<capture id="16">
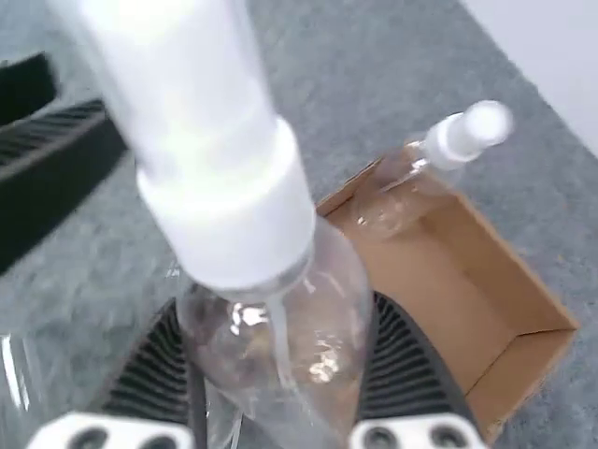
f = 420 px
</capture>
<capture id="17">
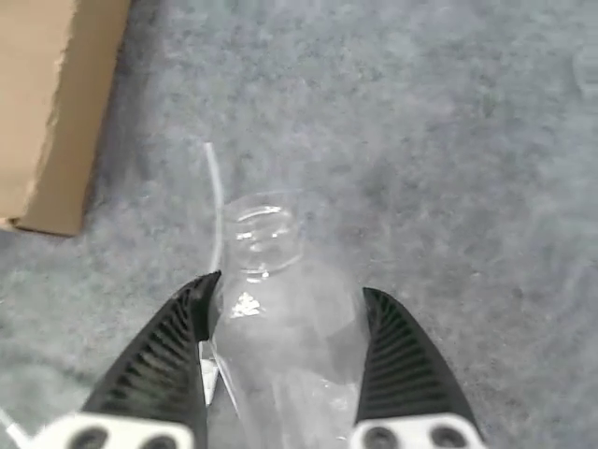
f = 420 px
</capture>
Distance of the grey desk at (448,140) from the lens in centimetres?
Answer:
It's roughly 24.0 centimetres from the lens.
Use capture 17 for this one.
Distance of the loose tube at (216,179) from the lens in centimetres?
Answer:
About 23.3 centimetres.
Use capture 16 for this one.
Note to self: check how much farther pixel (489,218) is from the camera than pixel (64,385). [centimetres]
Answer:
9.6 centimetres more distance.
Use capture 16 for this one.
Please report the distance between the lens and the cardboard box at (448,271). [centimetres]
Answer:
31.5 centimetres from the camera.
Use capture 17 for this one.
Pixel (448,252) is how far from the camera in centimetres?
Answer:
Approximately 23.0 centimetres.
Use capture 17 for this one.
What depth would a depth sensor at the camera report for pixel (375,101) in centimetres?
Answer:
It's roughly 24.2 centimetres from the lens.
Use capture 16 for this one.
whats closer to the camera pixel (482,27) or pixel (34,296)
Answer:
Pretty sure it's pixel (34,296).
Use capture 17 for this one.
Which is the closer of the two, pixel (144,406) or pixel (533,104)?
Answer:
Pixel (144,406) is the nearer one.
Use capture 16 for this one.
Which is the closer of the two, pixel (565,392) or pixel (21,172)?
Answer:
Pixel (21,172) is closest.
